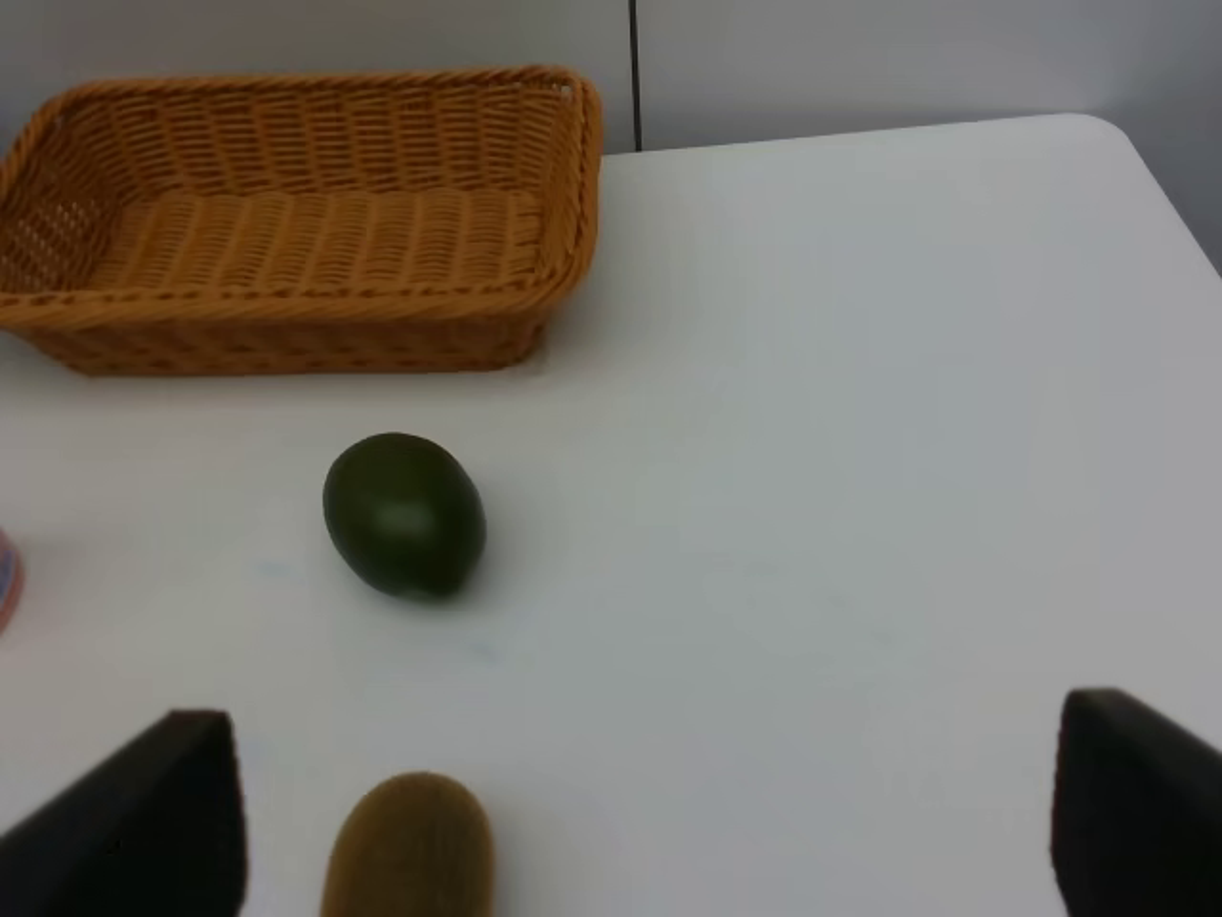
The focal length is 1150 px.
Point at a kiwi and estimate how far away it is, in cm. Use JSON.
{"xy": [407, 849], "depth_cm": 34.9}
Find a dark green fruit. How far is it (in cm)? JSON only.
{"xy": [400, 516], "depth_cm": 42.9}
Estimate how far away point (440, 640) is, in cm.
45.2
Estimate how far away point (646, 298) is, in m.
0.594
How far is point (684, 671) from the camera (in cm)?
43.6
